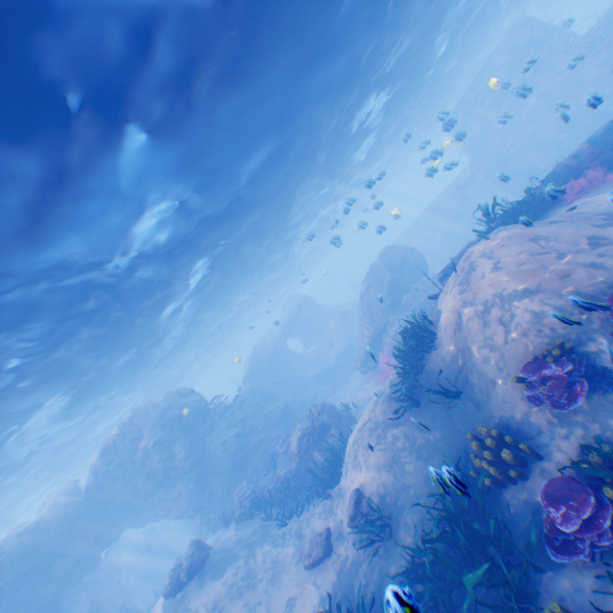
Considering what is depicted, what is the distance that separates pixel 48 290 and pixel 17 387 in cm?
612

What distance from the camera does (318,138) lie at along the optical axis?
670 inches

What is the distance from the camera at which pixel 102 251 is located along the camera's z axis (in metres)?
10.7

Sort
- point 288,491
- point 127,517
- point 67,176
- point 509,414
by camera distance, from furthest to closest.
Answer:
point 127,517, point 288,491, point 67,176, point 509,414

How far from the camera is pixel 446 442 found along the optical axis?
8141 millimetres

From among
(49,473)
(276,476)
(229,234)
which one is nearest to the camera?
(276,476)

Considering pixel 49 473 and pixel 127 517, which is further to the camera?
pixel 49 473

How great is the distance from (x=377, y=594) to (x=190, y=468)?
14.3m

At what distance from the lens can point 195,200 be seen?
12.7 m

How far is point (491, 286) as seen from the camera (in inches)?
309

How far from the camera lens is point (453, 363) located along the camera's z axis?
8.84m

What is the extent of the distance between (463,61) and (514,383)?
33.0m

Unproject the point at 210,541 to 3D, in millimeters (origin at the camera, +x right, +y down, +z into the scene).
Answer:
(-4529, 11064, 14422)

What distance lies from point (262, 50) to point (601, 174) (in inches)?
457

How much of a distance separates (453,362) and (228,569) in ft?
35.6

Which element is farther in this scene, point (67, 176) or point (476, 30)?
point (476, 30)

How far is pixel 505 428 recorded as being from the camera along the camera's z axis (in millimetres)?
6863

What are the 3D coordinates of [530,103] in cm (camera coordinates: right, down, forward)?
(1775, -1608, 2433)

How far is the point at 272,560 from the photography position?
35.2 feet

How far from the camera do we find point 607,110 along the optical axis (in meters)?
21.1

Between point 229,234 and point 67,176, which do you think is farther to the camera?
point 229,234

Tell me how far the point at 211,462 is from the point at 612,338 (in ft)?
65.0

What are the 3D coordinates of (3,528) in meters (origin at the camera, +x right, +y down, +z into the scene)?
(-27.68, 20.24, 27.98)
